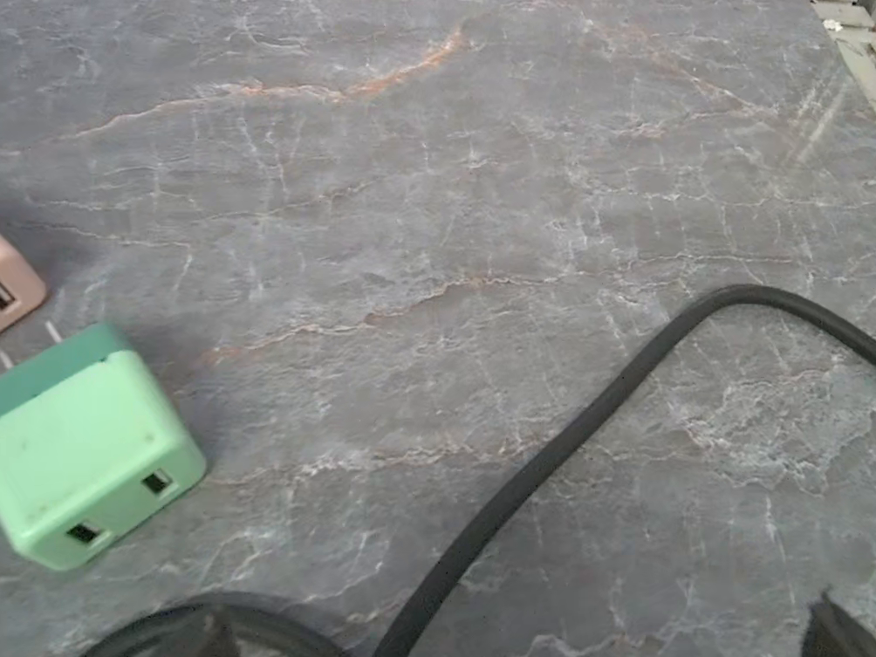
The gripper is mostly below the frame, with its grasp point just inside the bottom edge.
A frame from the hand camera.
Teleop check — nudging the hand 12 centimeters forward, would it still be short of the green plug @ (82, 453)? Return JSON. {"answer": false}
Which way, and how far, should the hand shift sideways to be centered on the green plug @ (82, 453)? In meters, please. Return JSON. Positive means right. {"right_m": -0.107}
